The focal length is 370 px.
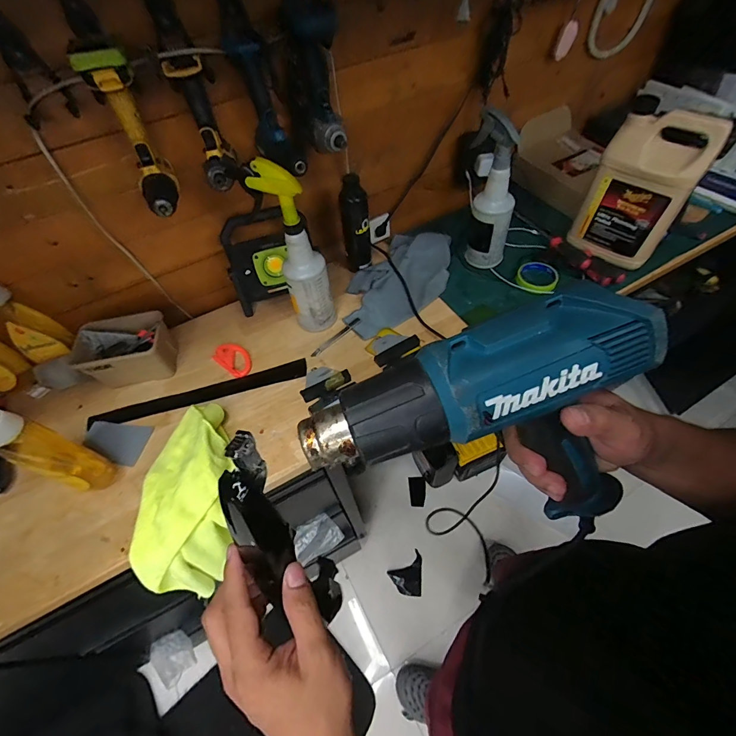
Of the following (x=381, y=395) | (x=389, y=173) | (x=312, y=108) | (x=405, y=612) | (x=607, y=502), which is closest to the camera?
(x=381, y=395)

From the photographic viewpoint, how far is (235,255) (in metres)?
0.75

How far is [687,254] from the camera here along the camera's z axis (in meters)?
0.83

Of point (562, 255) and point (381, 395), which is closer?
point (381, 395)

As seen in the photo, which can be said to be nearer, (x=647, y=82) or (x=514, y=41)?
(x=514, y=41)

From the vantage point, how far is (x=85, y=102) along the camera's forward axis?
1.793 feet

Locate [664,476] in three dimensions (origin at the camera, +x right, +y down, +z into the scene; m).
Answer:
(0.261, 0.096, 0.322)

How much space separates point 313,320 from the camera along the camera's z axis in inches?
29.48

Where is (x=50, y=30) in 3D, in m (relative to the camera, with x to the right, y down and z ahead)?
(-0.422, -0.449, 0.485)

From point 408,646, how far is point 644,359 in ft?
4.13

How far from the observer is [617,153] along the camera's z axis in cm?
67.9

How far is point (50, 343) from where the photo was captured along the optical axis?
702 mm

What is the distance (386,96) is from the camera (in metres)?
0.79

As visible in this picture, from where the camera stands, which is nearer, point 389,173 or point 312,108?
point 312,108

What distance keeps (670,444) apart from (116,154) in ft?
2.76

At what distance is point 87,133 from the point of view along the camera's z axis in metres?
0.57

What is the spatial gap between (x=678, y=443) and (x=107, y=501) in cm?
77.1

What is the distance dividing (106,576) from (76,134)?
2.218ft

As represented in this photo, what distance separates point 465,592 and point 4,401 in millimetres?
1306

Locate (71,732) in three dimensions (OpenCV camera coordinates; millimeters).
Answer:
(-800, 985, 987)

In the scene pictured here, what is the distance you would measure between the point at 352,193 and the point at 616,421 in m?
0.66

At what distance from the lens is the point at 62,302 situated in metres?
0.72

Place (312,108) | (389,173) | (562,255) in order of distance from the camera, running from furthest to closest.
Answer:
(389,173) → (562,255) → (312,108)
